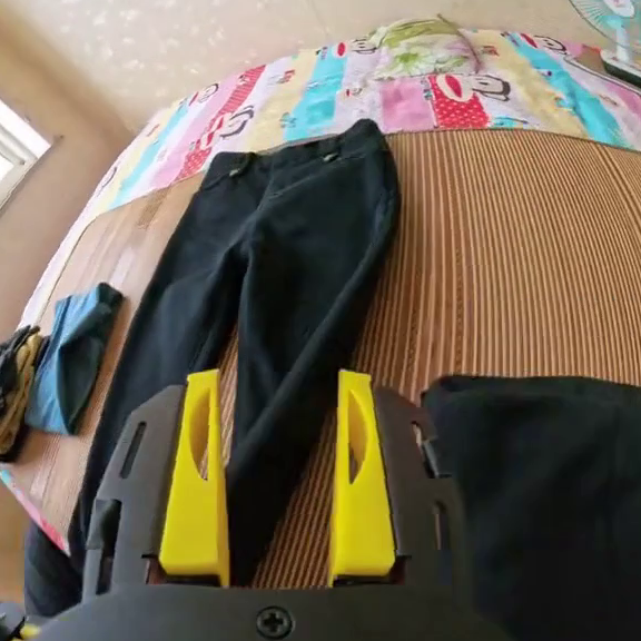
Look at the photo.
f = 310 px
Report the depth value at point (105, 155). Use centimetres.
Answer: 133.6 centimeters.
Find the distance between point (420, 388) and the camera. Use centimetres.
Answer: 28.3 centimeters.
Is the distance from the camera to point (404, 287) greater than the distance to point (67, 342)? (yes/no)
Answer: No.
